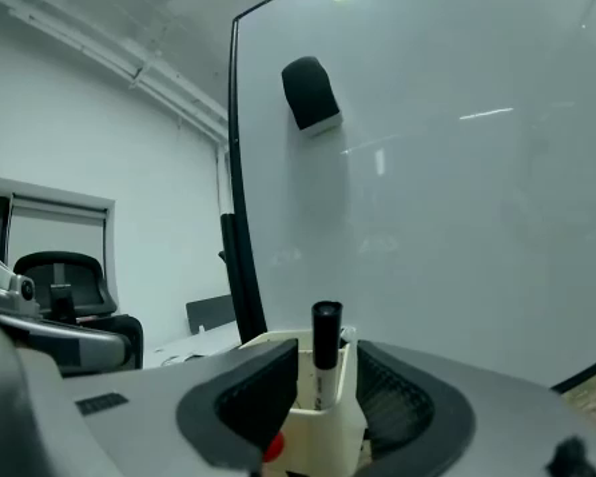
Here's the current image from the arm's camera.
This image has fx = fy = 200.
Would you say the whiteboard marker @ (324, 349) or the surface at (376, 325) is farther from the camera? The surface at (376, 325)
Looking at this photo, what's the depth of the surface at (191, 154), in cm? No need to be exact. Approximately 207 cm
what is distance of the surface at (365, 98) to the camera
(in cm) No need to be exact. Approximately 21 cm
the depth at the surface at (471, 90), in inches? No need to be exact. Approximately 6 in
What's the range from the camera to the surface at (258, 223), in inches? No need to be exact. Approximately 10 in
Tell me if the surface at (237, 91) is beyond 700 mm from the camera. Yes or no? No
